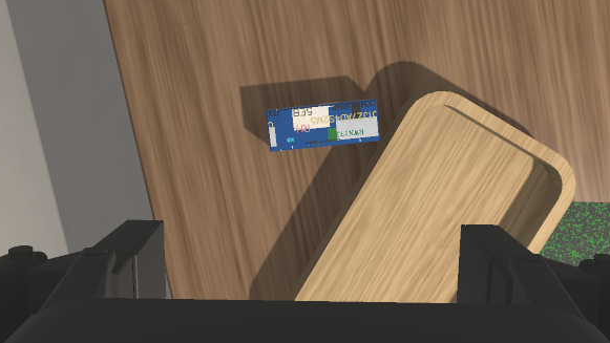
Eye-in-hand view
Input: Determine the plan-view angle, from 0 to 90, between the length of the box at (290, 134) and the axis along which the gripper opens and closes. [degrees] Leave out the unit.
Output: 6
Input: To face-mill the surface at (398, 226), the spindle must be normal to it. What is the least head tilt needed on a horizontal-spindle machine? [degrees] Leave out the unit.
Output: 90
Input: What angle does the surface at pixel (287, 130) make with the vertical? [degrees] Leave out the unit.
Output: 90
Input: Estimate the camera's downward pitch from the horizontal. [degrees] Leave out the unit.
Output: 83
